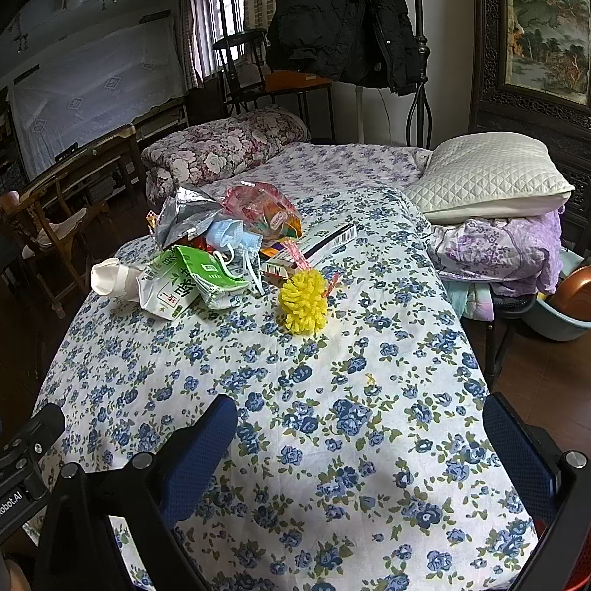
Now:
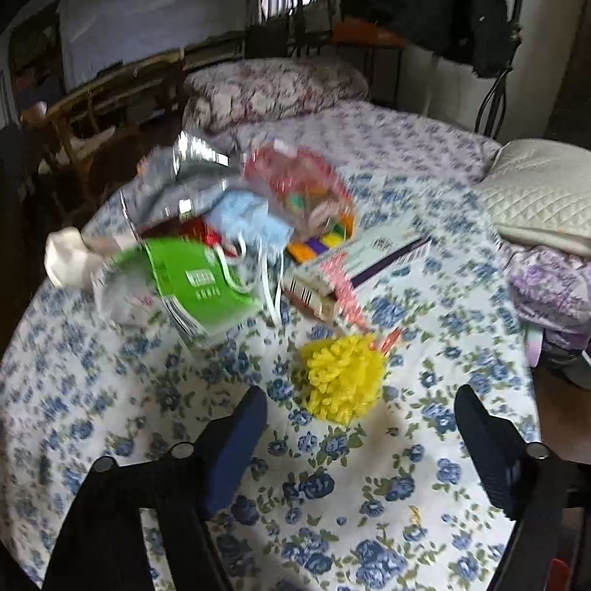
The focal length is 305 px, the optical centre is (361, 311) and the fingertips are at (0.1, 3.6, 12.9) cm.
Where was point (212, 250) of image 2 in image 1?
[212, 254]
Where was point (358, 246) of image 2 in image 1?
[306, 238]
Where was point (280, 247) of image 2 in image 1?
[255, 249]
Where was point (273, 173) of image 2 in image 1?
[242, 203]
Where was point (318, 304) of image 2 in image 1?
[285, 272]
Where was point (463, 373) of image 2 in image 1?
[389, 294]
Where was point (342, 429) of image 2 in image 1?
[312, 339]
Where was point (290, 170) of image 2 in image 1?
[253, 199]
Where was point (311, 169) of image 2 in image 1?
[265, 195]
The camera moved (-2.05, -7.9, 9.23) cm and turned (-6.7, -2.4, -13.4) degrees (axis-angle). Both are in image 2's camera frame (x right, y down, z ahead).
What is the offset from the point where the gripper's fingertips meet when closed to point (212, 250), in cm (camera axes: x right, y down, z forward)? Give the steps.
Same point in image 1: (212, 254)
Lens distortion: too large to triangulate
Depth by eye ≈ 17.1 cm
Right of the camera ≈ -9.3 cm
Down from the camera ≈ -3.8 cm
From the fingertips = (right, down, depth) - fingertips = (-9.3, -3.8, 17.1) - (0.1, 3.6, 12.9) = (-9.4, -7.4, 4.2) cm
If I closed now, would that point be between the fingertips? no
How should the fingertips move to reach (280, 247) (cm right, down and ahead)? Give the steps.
Same point in image 1: (255, 249)
Lens distortion: too large to triangulate
Depth by eye ≈ 20.8 cm
Right of the camera ≈ -5.8 cm
Down from the camera ≈ -4.6 cm
From the fingertips = (right, down, depth) - fingertips = (-5.8, -4.6, 20.8) - (0.1, 3.6, 12.9) = (-5.9, -8.2, 7.9) cm
If I closed now, would that point be between the fingertips? no
